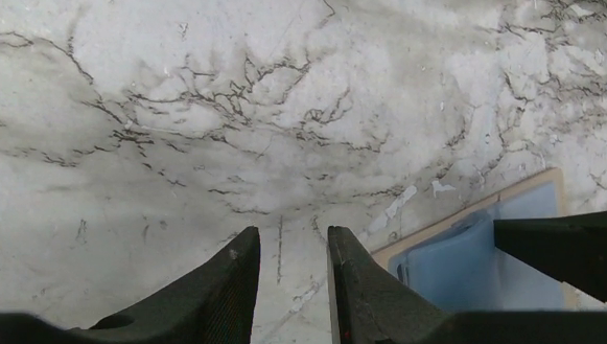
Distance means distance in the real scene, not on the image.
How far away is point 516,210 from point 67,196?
241 millimetres

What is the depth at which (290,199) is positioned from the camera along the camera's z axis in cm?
20.9

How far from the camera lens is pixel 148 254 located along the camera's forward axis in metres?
0.184

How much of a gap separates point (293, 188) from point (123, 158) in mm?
74

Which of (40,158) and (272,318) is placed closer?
(40,158)

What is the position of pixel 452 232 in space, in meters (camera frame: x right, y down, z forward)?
(0.083, 0.034, 0.249)

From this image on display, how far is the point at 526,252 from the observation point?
0.249 metres

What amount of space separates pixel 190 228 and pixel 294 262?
5.3 centimetres

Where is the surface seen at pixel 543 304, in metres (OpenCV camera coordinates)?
(0.161, 0.089, 0.296)

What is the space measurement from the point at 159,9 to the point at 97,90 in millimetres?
39

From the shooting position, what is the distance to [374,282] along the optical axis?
9.3cm

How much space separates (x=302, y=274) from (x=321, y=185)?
4.4 centimetres

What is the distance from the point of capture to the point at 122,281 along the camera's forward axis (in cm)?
18.1

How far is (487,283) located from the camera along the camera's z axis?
26.3 cm

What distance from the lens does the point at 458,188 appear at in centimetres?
25.5

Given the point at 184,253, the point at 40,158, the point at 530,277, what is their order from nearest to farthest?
the point at 40,158 < the point at 184,253 < the point at 530,277

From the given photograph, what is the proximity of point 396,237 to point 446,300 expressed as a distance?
4.9 centimetres

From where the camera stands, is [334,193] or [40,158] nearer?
[40,158]

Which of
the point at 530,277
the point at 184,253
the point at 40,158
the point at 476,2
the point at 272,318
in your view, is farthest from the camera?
the point at 530,277

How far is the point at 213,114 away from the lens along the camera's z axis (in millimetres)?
189

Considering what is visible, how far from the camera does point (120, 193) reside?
17.7cm

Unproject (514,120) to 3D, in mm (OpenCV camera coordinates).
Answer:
(127, -31, 269)

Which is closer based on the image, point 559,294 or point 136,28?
point 136,28
